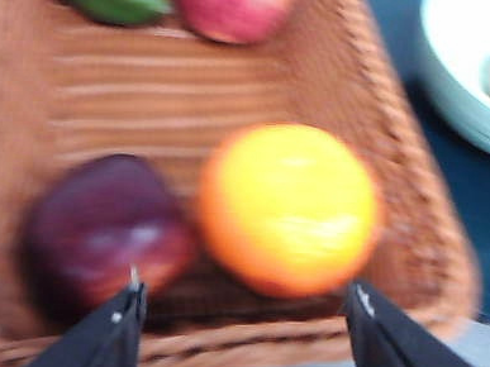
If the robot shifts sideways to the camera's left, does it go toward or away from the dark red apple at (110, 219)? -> toward
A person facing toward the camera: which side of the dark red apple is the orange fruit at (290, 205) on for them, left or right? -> left
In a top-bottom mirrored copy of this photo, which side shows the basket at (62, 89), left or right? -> left
